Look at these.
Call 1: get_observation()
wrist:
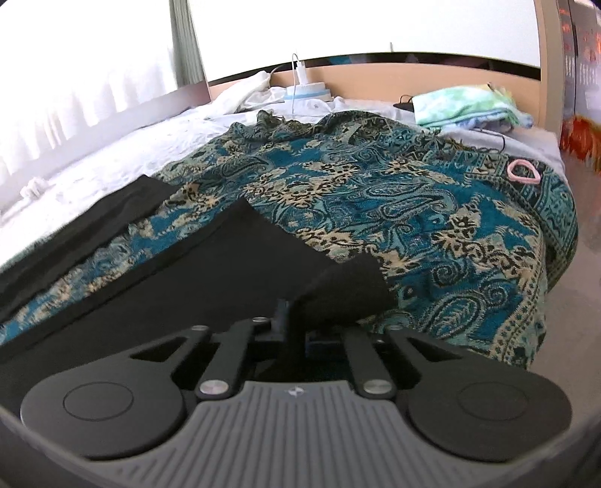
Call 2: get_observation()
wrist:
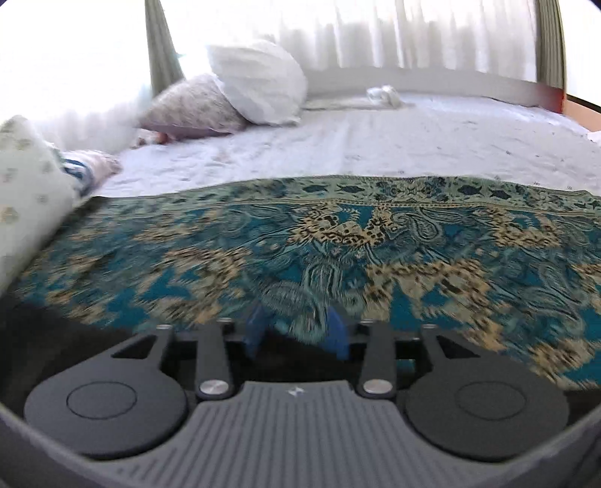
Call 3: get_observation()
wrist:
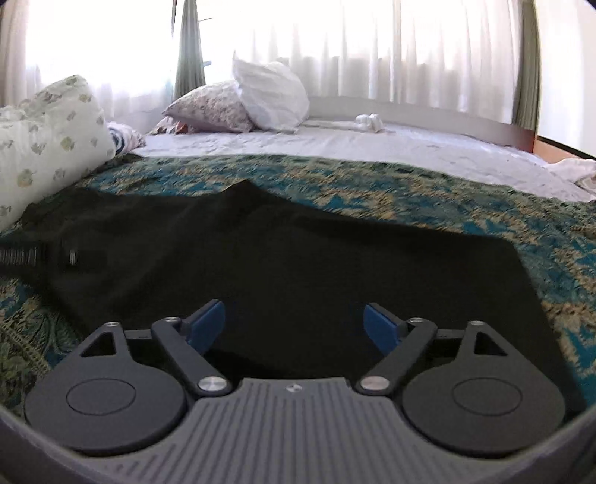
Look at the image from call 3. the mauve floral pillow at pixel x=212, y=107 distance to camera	1020 mm
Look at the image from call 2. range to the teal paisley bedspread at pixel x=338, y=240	285 mm
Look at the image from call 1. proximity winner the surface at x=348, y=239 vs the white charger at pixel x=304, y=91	the surface at x=348, y=239
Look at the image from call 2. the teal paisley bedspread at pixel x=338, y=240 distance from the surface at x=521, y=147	564 mm
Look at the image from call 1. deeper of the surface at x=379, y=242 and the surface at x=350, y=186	the surface at x=350, y=186
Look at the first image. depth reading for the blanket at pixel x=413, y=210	223 mm
